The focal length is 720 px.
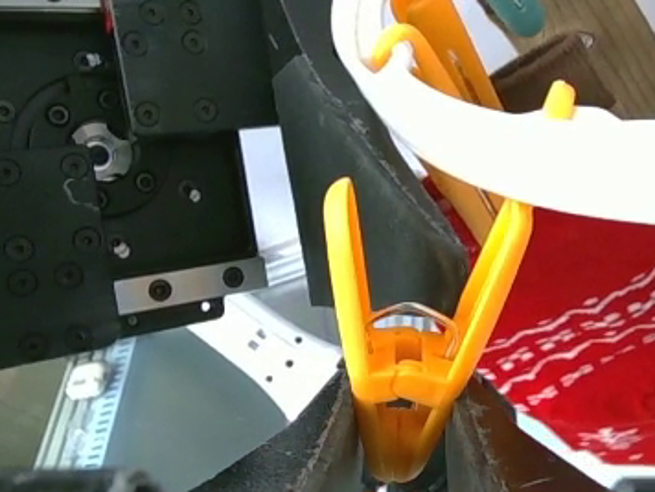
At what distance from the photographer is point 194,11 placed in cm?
21.0

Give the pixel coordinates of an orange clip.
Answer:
(411, 314)

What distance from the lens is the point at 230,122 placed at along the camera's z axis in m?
0.215

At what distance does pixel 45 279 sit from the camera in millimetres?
189

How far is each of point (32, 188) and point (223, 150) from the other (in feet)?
0.201

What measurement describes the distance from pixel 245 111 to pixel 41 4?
0.192 feet

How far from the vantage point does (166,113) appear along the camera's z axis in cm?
20.5

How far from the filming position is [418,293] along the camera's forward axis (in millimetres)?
169

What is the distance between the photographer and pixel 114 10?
0.194 m

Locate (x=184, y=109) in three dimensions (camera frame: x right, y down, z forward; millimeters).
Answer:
(-39, -37, 208)

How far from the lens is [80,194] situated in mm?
193

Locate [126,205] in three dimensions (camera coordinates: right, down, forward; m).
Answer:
(-0.055, -0.011, 0.211)

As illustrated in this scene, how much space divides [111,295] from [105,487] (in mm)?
164

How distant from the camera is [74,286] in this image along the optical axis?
7.61 inches
